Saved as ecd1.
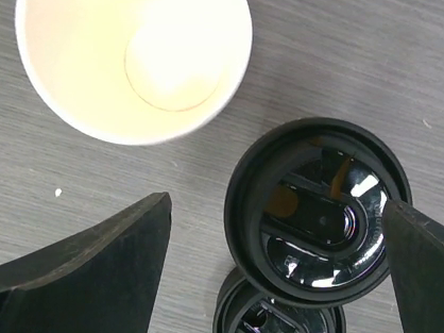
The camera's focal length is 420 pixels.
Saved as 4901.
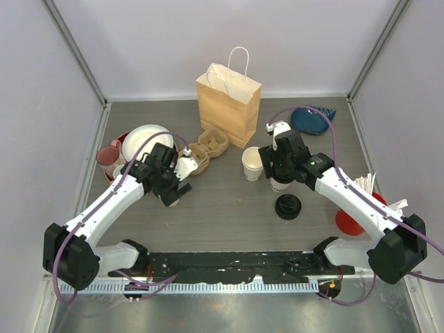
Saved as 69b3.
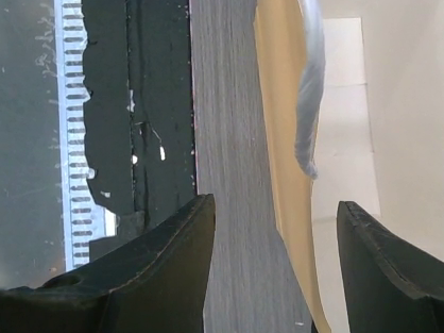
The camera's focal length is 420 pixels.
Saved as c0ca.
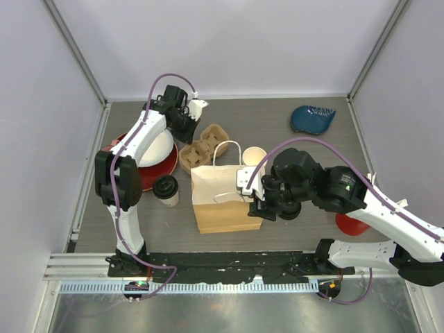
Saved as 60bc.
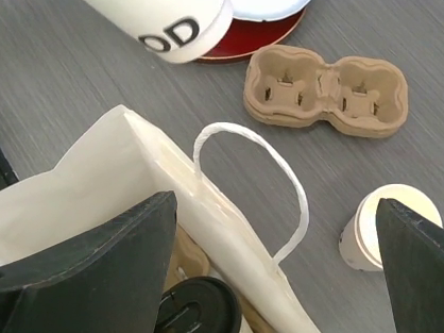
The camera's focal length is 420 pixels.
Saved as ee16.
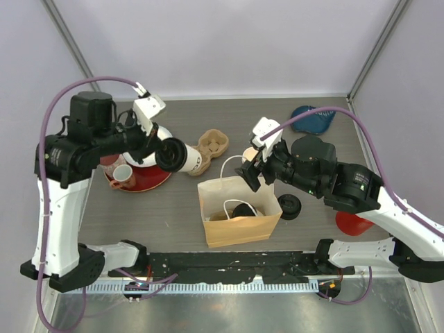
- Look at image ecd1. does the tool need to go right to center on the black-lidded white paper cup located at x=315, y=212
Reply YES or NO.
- YES
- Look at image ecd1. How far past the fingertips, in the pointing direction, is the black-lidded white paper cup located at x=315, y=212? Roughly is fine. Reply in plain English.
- 16 millimeters more.
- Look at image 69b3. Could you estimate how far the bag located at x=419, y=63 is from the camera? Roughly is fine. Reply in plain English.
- The bag located at x=419, y=63 sits about 302 millimeters away.
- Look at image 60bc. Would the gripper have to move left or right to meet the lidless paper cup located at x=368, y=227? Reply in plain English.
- Should be right.
